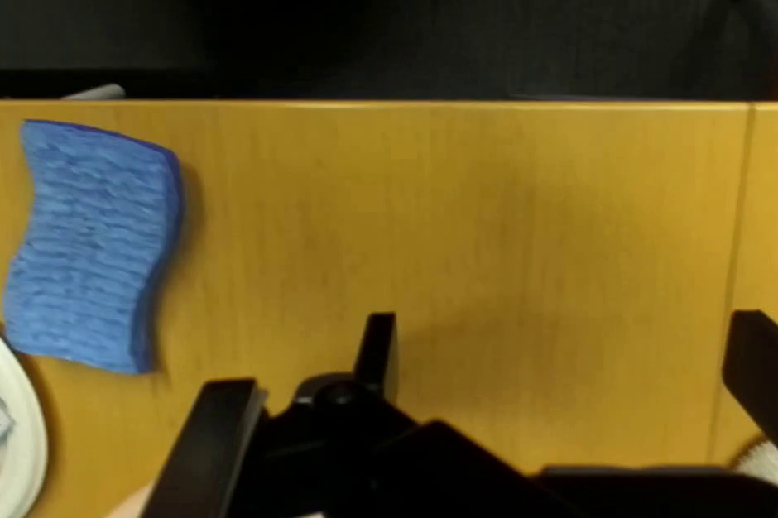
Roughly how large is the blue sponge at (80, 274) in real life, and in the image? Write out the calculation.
True size ≈ 11.3 cm
Edges: (63, 358), (110, 133)
Apparent size = sqrt((110 - 63)^2 + (358 - 133)^2) = 230 px
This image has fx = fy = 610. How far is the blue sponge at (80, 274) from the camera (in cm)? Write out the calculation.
Depth = focal length * true size / apparent size = 610 * 11.3 / 230 = 30.0 cm
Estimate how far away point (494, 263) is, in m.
0.296
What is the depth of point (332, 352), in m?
0.310
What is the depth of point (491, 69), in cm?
98.9
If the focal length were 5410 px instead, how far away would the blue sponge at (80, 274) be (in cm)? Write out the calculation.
Depth = focal length * true size / apparent size = 5410 * 11.3 / 230 = 265.8 cm
